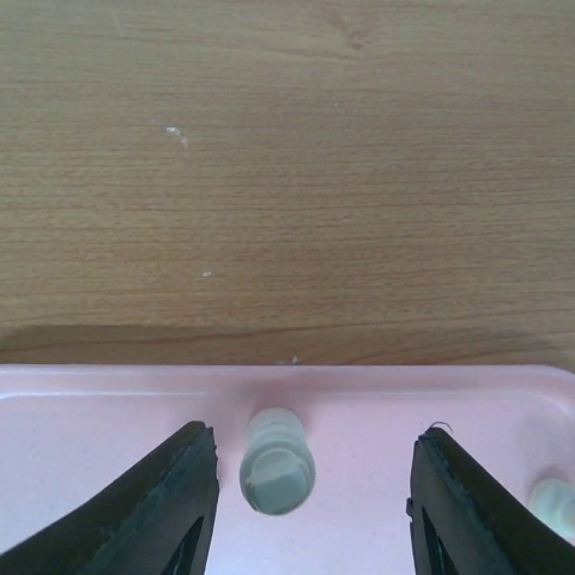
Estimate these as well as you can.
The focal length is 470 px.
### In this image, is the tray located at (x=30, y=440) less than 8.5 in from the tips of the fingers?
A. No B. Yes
B. Yes

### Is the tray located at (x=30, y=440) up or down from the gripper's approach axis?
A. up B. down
B. down

